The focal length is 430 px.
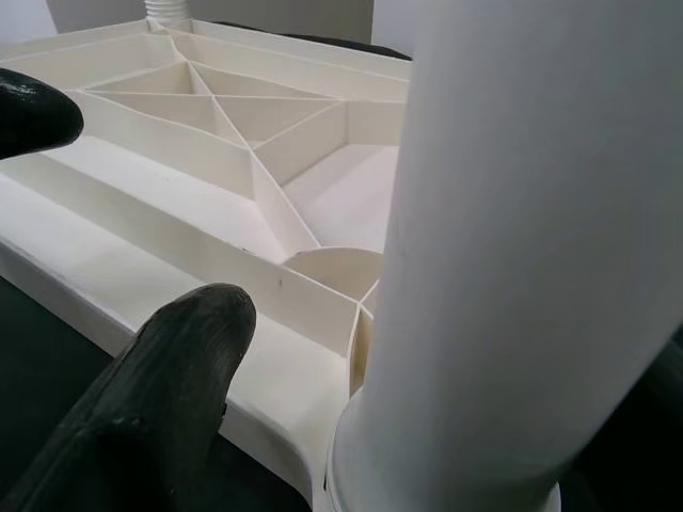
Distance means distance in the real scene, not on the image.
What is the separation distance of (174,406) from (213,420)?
1.2 centimetres

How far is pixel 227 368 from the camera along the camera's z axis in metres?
0.076

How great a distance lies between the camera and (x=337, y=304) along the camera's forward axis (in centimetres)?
14.1

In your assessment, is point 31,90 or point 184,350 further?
point 31,90

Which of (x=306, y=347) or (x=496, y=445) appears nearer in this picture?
(x=496, y=445)

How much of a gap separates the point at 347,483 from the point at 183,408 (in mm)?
35

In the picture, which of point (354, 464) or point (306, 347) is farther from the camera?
point (306, 347)

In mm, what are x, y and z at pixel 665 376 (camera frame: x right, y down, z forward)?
(43, 17, 57)

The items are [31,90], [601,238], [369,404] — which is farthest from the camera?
[31,90]

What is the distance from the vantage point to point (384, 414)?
66 mm

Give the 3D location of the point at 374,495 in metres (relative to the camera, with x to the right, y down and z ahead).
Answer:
(0.005, 0.042, 0.073)

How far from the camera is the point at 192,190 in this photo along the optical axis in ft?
0.762

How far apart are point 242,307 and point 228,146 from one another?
154 mm

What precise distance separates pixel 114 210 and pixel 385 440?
175mm

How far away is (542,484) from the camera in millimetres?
64

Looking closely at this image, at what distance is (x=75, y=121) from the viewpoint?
127 mm

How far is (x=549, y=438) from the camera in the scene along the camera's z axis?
58mm

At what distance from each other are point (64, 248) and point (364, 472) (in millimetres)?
175

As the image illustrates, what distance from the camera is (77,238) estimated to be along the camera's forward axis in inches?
7.71

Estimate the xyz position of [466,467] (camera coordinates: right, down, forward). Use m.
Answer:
(0.018, 0.031, 0.061)

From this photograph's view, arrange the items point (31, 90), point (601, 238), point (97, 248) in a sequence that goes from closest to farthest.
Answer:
point (601, 238)
point (31, 90)
point (97, 248)

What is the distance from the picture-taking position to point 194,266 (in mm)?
172
